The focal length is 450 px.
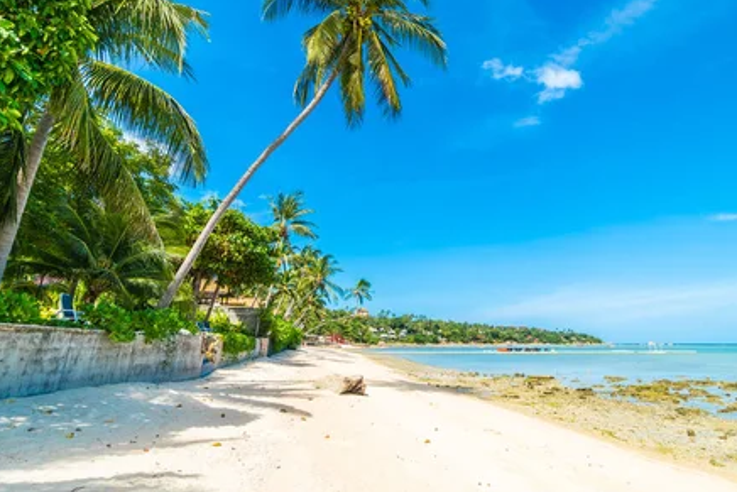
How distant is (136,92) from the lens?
8845mm

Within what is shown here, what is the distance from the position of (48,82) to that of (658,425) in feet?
47.8

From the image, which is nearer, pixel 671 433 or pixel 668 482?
pixel 668 482

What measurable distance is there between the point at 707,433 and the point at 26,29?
48.5ft

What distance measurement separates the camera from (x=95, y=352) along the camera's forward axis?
789 centimetres

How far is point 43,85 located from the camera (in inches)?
187

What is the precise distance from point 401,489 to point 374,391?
8.38m

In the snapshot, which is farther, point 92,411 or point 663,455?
point 663,455

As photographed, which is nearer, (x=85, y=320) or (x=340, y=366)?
(x=85, y=320)

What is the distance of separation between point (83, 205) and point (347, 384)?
32.6 ft

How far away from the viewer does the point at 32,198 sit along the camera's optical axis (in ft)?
37.9

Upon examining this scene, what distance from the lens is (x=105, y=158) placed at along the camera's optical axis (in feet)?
29.6

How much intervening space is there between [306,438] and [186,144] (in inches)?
272

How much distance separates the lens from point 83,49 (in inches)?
202

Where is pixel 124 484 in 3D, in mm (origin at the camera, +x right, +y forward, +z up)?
(-1755, 3593, -1720)

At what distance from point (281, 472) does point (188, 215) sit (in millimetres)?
14218

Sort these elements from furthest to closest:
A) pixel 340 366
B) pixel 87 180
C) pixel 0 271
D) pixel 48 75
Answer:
pixel 340 366
pixel 87 180
pixel 0 271
pixel 48 75

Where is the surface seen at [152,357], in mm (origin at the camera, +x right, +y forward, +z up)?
(-4209, 9517, -2163)

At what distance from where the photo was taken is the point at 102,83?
8749 mm

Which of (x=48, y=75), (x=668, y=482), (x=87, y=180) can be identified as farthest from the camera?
(x=87, y=180)

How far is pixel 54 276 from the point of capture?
14217mm

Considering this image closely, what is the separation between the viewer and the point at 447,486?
452 cm

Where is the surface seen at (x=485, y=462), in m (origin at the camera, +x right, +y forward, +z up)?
(1.50, 5.67, -2.68)
